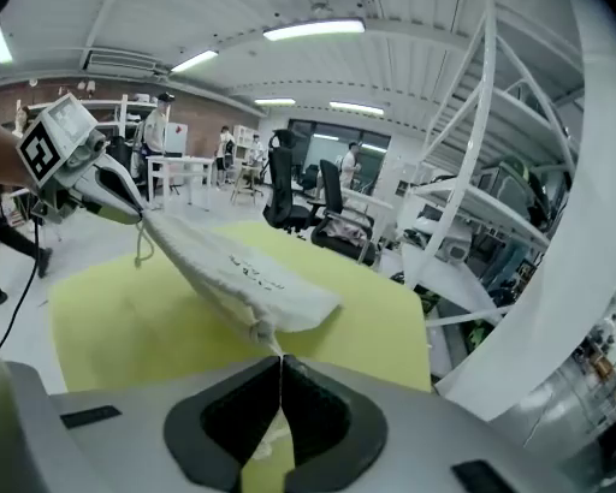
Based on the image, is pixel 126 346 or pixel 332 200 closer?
pixel 126 346

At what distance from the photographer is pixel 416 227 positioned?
1199 millimetres

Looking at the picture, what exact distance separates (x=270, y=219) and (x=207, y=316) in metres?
1.524

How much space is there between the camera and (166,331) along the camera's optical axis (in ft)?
0.609

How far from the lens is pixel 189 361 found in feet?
0.538

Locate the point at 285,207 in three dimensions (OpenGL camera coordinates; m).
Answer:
(-0.191, 0.347, -1.590)

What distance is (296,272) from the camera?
417 millimetres

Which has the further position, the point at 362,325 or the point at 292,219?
the point at 292,219

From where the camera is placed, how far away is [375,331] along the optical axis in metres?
0.309

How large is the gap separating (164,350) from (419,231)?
55.56 inches

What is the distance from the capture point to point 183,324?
0.206 m

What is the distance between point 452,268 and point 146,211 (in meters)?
1.455

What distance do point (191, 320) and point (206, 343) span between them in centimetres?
4.7

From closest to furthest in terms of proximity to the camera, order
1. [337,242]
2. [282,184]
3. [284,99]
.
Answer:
[337,242]
[282,184]
[284,99]

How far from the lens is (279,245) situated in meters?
0.517

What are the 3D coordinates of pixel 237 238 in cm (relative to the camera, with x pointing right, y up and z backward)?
(-19.7, 2.5, -48.9)

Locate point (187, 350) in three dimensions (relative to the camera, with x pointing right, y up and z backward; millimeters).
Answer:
(-150, -129, -175)

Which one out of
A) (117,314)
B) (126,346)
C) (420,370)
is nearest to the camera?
(126,346)

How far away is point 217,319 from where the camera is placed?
0.769 feet

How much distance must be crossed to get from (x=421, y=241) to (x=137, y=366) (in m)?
1.430

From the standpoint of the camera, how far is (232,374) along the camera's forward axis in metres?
0.070

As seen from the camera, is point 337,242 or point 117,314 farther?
point 337,242

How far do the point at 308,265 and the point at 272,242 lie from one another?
0.455ft
